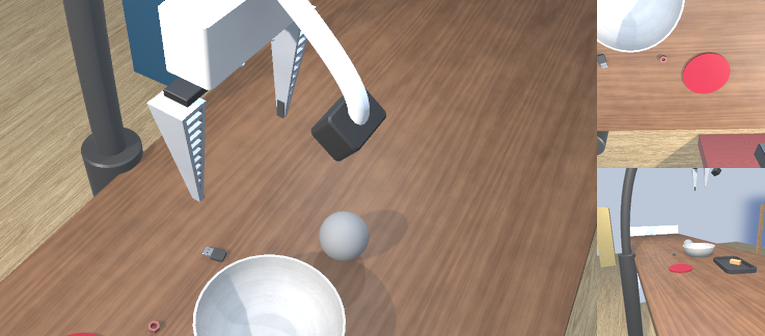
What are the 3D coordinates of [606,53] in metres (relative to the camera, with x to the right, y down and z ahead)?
(-0.154, -0.064, 0.424)

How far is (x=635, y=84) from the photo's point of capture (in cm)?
47.3

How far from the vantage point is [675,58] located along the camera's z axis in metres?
0.45

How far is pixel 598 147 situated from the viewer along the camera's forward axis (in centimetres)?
53.9

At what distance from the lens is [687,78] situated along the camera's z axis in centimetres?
47.7

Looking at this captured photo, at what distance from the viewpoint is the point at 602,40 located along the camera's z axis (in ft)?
1.17

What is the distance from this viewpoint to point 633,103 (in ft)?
1.64

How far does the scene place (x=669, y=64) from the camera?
1.503 ft

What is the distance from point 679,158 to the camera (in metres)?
2.04

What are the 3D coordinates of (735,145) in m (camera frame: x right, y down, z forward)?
(0.424, 0.499, 1.805)

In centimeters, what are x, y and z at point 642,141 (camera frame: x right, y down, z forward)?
(-34.1, 52.1, 186.8)

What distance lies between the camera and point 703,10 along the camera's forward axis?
1.341 ft
